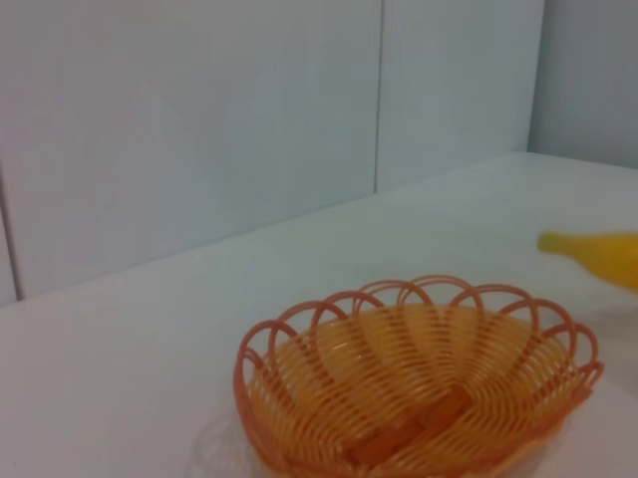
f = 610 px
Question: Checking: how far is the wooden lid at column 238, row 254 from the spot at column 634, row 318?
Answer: no wooden lid in view

Question: Locate the basket with one point.
Answer: column 419, row 389

